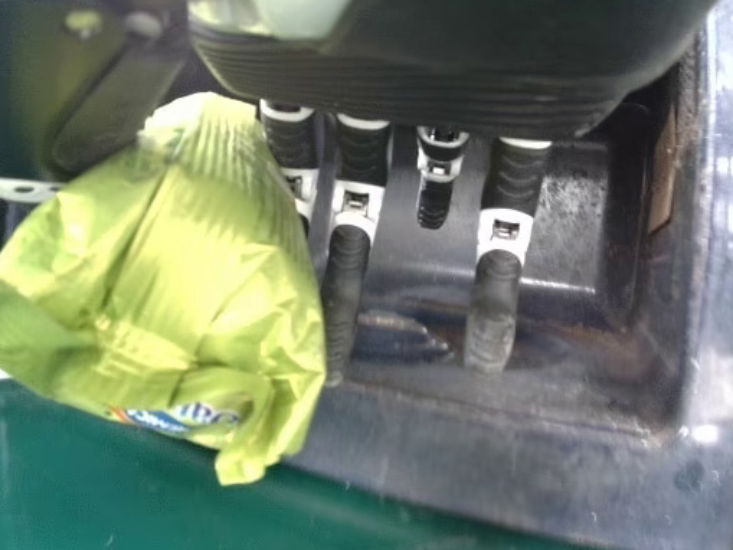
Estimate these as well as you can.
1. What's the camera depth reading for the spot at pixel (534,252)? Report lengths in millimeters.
432 millimeters
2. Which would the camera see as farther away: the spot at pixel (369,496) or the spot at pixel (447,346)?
the spot at pixel (447,346)
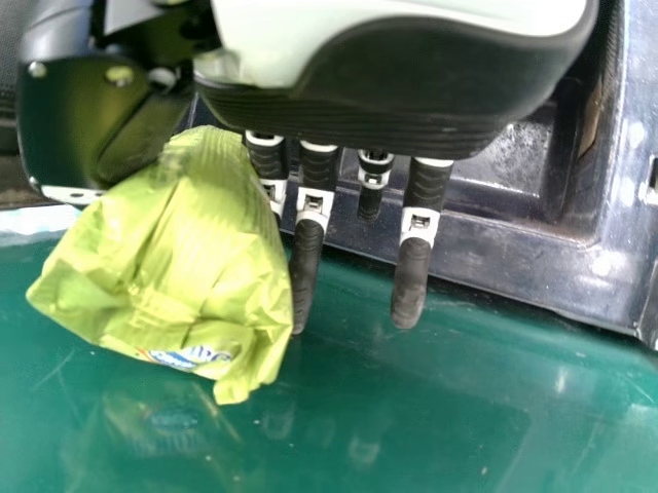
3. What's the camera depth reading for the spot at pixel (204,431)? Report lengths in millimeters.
79 millimeters
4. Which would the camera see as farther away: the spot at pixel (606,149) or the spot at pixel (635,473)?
the spot at pixel (606,149)
